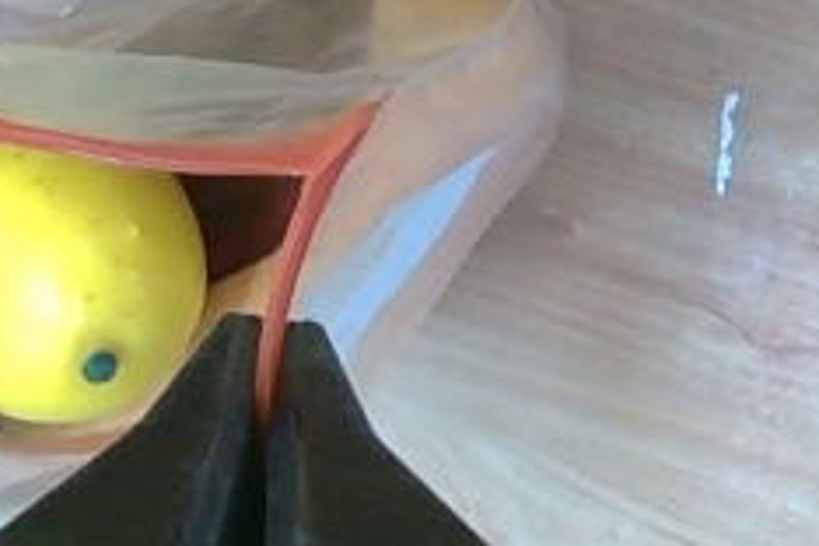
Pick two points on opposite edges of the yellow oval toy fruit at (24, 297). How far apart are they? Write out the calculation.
Actual span ≈ 5.3 cm
Edge pixels: (6, 417), (48, 151)
Span in pixels = sqrt((48 - 6)^2 + (417 - 151)^2) = 269 px
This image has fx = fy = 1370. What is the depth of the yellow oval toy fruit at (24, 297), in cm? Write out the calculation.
Distance from the camera = focal length * actual span / span in pixels = 1370 * 5.3 / 269 = 27.0 cm
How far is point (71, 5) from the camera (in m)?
0.382
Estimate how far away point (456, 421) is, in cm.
37.1
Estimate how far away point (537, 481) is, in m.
0.368
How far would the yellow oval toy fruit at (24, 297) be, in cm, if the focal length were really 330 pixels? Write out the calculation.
Distance from the camera = focal length * actual span / span in pixels = 330 * 5.3 / 269 = 6.5 cm
